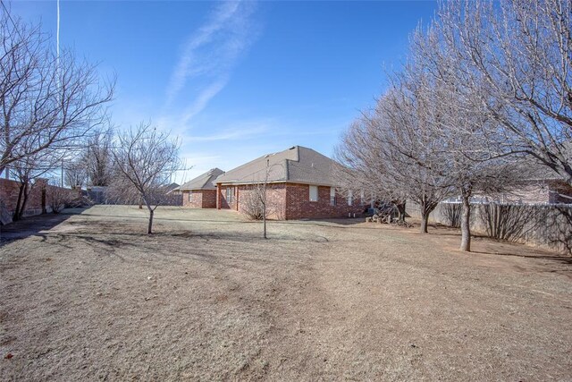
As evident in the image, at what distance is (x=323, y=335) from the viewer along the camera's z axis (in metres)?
3.65

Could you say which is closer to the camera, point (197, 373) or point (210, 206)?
point (197, 373)

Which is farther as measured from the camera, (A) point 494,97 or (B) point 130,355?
(A) point 494,97

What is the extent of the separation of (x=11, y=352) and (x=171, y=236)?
314 inches

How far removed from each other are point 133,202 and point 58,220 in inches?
724

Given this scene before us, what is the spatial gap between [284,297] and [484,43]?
5756 millimetres

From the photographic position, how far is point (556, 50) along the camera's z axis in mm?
5156

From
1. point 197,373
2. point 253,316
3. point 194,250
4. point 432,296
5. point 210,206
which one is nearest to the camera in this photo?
point 197,373

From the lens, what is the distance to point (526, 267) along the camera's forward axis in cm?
776

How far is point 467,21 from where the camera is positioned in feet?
18.5

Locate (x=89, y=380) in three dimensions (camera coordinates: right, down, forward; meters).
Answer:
(-1.70, 1.64, 2.68)

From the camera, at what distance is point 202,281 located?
560 cm

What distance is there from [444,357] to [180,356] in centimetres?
272

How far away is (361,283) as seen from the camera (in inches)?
229

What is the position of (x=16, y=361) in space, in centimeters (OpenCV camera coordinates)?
(-256, 162, 293)

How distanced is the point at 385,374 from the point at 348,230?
37.6 feet

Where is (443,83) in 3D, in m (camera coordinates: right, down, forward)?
(3.39, -2.30, 6.63)

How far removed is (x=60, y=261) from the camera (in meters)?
6.81

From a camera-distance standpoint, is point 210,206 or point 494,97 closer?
point 494,97

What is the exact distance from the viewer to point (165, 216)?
20297 millimetres

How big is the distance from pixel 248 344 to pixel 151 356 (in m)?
0.97

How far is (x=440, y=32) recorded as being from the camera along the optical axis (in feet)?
21.8

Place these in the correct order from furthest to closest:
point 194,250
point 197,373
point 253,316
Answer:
point 194,250 > point 253,316 > point 197,373
